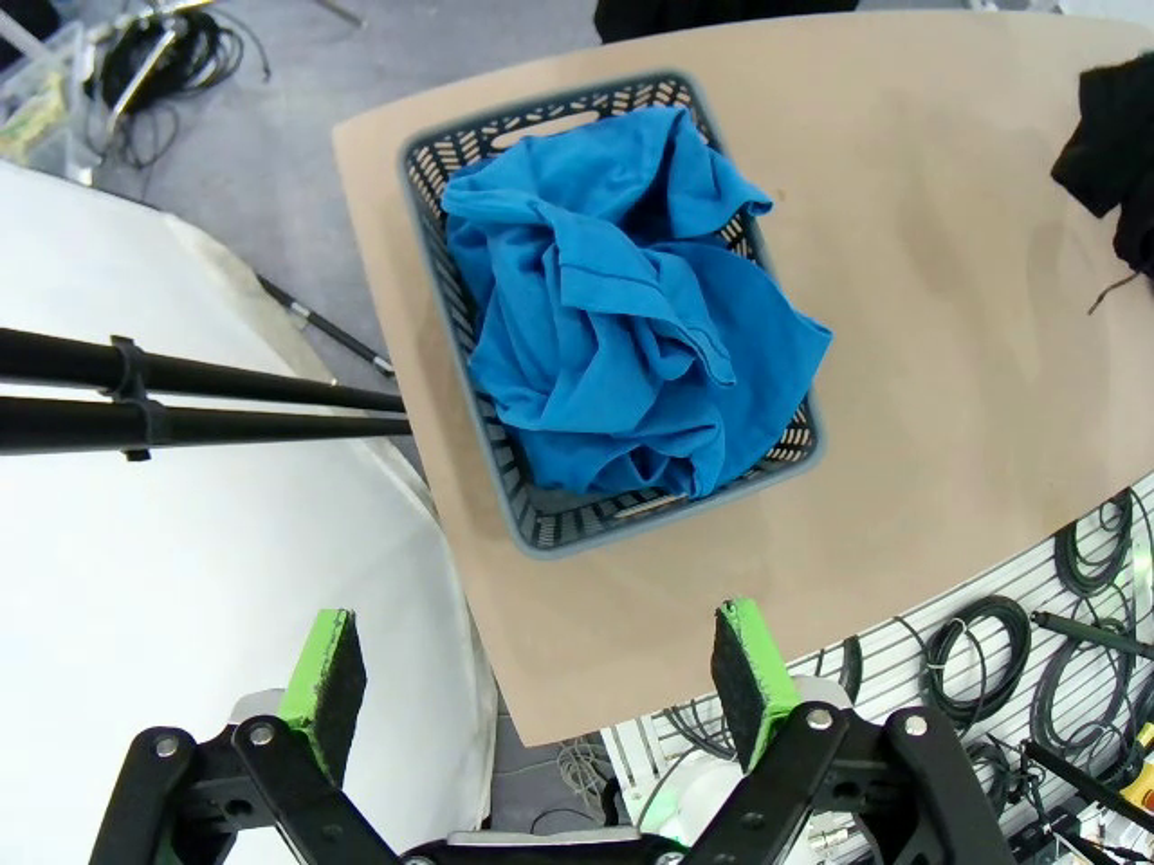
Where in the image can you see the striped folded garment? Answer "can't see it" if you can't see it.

can't see it

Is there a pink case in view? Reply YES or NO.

NO

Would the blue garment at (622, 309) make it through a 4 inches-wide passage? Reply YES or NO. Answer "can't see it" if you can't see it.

NO

